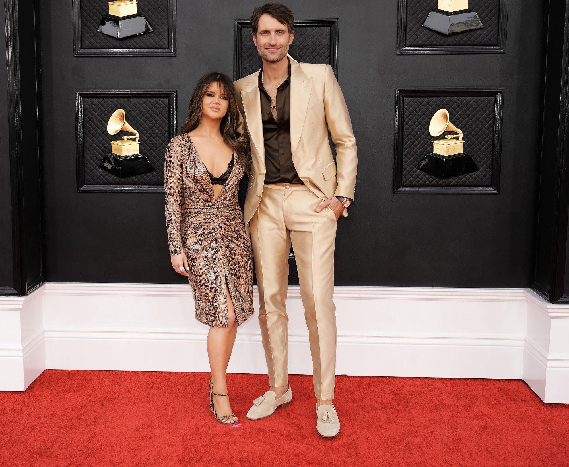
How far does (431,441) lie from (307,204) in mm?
1332

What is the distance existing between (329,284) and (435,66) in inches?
59.0

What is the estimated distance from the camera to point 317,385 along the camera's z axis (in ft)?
9.31

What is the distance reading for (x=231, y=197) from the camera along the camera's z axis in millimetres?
2887

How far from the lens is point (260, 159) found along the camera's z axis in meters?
2.79

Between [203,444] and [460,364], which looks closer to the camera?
[203,444]

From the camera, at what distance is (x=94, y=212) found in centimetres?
343

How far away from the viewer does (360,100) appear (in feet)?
10.7

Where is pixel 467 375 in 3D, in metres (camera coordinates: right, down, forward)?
(1.16, 0.89, 3.38)

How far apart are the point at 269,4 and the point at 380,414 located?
223 centimetres

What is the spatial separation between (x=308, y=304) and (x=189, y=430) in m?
0.88

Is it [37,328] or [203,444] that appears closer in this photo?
[203,444]

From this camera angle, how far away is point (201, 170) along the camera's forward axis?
2.75 meters

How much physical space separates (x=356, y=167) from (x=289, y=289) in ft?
3.05

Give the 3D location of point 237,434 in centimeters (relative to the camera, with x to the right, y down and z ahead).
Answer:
(-24, 101, 270)

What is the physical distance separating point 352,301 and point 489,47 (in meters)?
1.75

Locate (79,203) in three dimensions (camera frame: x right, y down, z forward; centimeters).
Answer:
(-131, -19, 343)

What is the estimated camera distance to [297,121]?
2760 mm

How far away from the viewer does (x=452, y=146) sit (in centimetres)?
325

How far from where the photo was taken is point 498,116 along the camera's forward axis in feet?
10.7
